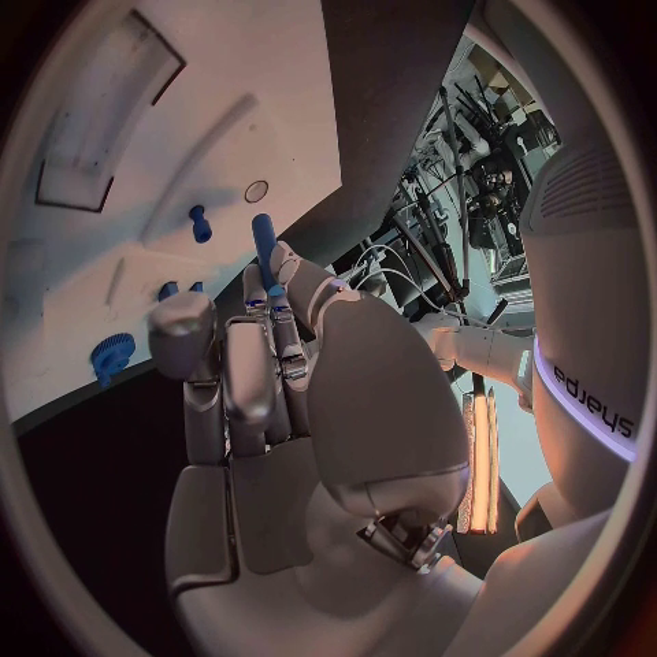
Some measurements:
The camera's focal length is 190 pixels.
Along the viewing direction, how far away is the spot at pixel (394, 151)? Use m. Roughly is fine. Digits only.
0.21
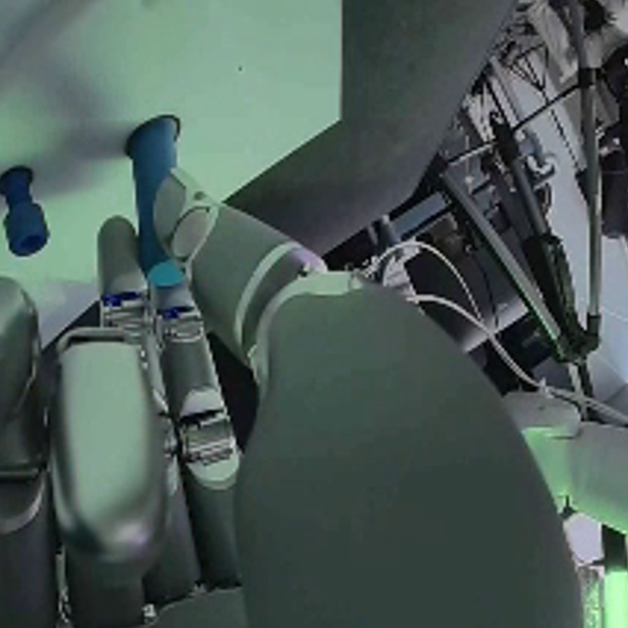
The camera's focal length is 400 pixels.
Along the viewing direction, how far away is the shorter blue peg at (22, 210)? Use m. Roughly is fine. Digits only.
0.10
